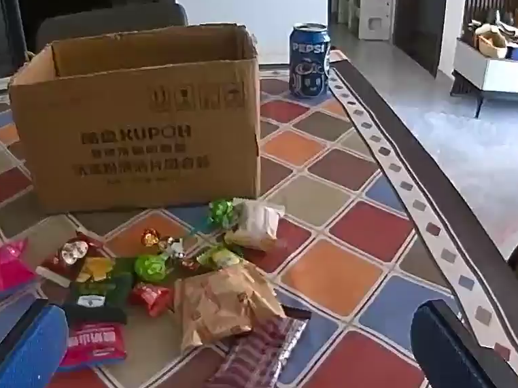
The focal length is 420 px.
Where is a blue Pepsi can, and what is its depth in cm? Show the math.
Location: (310, 41)
Endpoints: (308, 97), (310, 23)
Size in pixels = √((310 - 308)² + (97 - 23)²) = 74 px
True size ≈ 11.4 cm
Depth = focal length × true size / size in pixels = 420 × 11.4 / 74 = 64.7 cm
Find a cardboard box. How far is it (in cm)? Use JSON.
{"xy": [140, 118], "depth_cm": 36.0}
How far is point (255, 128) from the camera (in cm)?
37.7
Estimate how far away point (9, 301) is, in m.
0.32
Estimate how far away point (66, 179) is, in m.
0.39
